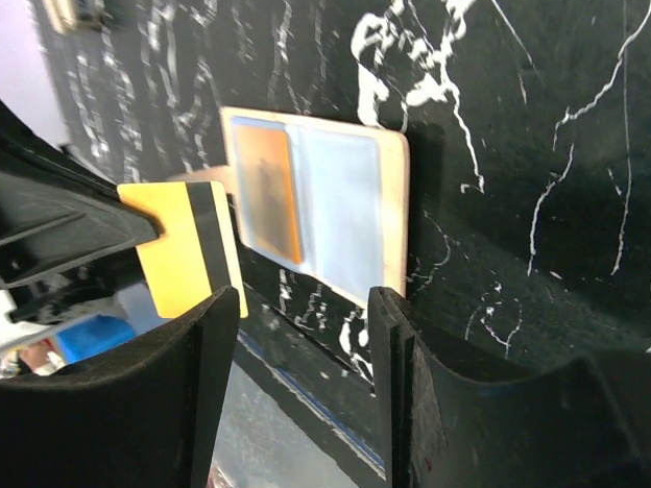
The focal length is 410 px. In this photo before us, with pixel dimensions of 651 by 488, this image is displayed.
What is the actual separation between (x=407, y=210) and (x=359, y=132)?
4.2cm

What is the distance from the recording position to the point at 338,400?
1.044ft

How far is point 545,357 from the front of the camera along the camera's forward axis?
17.4cm

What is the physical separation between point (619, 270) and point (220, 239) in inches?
6.76

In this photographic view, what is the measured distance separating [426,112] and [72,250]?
184mm

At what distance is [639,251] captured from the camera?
0.444 ft

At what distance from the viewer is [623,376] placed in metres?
0.033

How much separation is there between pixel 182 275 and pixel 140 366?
0.155 metres

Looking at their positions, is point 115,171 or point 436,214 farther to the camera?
point 115,171

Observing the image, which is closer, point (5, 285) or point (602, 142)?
point (602, 142)

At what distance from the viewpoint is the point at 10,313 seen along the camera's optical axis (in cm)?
37.7

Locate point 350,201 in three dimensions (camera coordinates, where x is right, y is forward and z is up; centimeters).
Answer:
(1.3, 21.1, 2.2)

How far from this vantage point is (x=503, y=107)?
0.150 m

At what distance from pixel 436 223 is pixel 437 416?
133 millimetres

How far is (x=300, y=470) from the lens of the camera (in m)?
0.428

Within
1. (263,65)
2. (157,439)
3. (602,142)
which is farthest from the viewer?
(263,65)

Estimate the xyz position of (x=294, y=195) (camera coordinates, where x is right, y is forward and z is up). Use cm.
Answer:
(-1.8, 24.4, 2.9)

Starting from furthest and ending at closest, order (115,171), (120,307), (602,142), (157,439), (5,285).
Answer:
1. (120,307)
2. (115,171)
3. (5,285)
4. (602,142)
5. (157,439)

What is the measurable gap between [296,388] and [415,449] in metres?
0.296

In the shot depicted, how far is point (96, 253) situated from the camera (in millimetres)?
207

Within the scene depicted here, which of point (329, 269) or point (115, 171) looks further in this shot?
point (115, 171)

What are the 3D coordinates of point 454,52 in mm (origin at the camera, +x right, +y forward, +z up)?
(49, 156, 73)

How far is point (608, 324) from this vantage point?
151mm
